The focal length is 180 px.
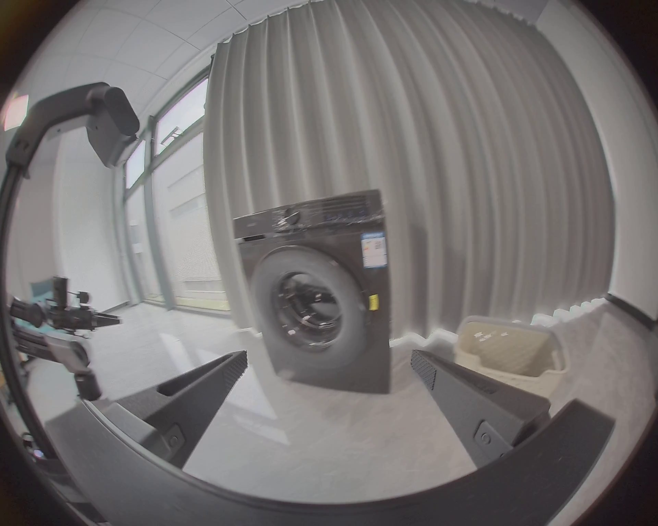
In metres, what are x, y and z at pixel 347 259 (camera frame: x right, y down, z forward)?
(0.060, -0.012, 0.569)

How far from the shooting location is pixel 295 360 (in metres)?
0.749

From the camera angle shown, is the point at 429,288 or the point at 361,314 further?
the point at 429,288

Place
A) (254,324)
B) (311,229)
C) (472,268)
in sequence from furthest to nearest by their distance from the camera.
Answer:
(254,324), (472,268), (311,229)

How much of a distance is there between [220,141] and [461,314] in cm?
197.3

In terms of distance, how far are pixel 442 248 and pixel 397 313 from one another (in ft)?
1.493

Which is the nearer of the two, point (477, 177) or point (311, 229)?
point (311, 229)

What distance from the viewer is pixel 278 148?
3.185ft

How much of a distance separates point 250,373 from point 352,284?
84.4cm

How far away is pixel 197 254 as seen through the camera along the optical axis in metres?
1.709

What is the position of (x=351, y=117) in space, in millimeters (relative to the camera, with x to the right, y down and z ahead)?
(129, -840, 845)

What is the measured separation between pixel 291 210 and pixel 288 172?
1.944 ft

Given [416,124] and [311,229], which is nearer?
[311,229]

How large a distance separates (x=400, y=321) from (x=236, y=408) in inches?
39.68

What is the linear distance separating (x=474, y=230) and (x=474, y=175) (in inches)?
11.67

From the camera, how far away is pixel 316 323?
28.25 inches

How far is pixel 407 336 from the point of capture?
40.82 inches

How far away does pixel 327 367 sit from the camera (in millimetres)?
700

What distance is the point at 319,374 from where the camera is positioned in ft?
2.386

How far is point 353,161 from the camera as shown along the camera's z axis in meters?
0.906

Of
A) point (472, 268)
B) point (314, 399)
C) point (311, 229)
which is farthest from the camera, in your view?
point (472, 268)

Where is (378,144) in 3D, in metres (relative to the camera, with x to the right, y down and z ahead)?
(0.259, -0.617, 0.803)

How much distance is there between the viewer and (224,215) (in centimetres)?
120.4
